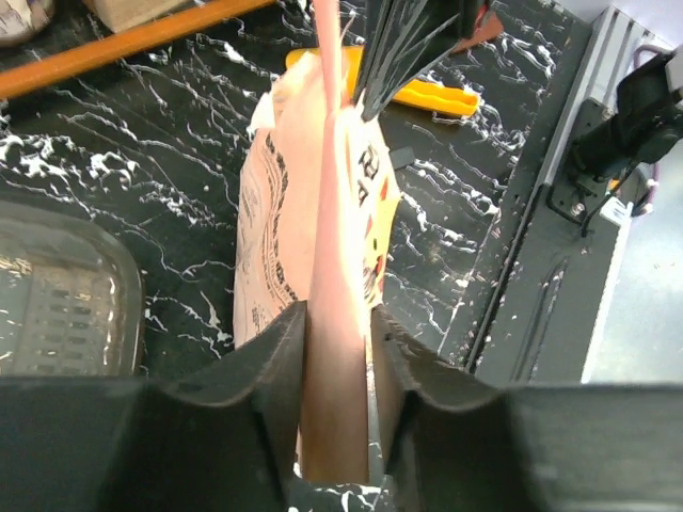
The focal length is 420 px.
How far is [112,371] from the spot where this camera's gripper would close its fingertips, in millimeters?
209

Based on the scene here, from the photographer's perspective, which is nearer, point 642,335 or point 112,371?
point 112,371

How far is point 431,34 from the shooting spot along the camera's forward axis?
9.97 inches

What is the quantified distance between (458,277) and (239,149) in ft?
0.90

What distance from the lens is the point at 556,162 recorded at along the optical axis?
53.3 centimetres

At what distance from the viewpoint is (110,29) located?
41.5 centimetres

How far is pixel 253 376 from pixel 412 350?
0.125 feet

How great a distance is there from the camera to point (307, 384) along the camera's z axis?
0.426 ft

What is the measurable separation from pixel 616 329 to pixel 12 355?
0.59 meters

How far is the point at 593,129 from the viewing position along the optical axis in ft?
1.71

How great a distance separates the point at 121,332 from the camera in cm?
28.8

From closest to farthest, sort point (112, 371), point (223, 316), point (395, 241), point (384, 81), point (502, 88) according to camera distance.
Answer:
1. point (384, 81)
2. point (112, 371)
3. point (223, 316)
4. point (395, 241)
5. point (502, 88)

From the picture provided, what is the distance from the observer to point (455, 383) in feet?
0.26

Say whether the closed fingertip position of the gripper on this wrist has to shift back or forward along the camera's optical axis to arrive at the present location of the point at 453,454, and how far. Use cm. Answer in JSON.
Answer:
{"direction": "back", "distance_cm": 10.1}

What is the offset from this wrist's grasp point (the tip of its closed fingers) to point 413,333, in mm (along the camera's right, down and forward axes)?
(74, 56, 280)

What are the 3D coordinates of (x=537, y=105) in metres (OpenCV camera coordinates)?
(0.266, -0.212, 0.566)

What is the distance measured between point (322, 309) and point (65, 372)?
0.762ft

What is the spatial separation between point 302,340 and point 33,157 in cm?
39.7

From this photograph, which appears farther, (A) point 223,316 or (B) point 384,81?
(A) point 223,316

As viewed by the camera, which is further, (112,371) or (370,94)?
(112,371)

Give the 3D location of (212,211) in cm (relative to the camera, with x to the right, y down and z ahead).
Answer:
(-12.9, -4.8, 41.2)

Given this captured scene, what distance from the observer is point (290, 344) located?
0.346 feet

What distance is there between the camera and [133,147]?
411mm

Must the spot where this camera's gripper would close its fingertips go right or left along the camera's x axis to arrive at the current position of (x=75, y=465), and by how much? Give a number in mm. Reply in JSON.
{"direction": "left", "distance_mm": 18}

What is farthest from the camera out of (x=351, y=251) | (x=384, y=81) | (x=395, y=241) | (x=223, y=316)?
(x=395, y=241)

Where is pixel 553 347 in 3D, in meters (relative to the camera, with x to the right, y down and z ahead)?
(0.234, 0.097, 0.460)

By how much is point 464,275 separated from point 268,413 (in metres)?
0.42
